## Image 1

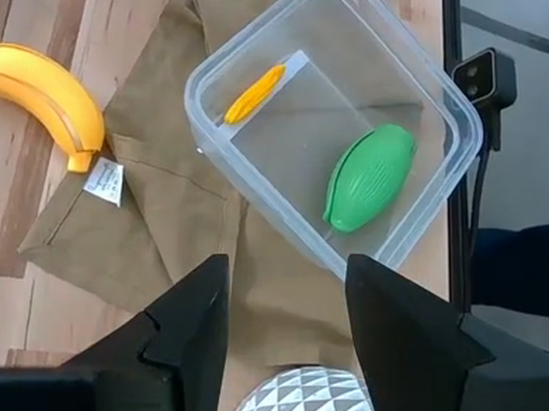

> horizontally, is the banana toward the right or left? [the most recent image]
Left
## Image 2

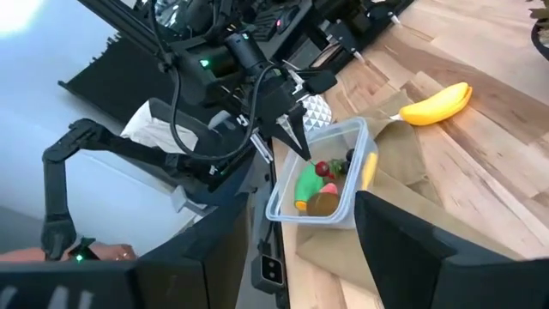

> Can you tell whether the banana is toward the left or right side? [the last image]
Right
